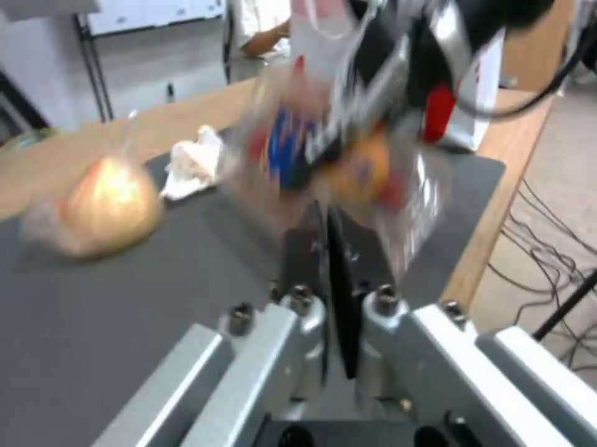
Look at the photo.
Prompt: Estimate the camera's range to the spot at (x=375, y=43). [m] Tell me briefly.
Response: The spot at (x=375, y=43) has a depth from the camera of 0.183 m.

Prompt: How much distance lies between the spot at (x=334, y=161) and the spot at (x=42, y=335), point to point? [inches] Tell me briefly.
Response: Measured point to point, the spot at (x=334, y=161) and the spot at (x=42, y=335) are 8.5 in apart.

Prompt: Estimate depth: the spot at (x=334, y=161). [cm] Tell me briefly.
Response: Along the camera's viewing axis, the spot at (x=334, y=161) is 20.9 cm out.

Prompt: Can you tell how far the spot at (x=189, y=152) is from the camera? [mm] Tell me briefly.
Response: The camera is separated from the spot at (x=189, y=152) by 347 mm.

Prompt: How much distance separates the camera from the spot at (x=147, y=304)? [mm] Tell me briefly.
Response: The spot at (x=147, y=304) has a depth from the camera of 219 mm.

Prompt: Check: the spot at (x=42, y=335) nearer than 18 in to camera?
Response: yes

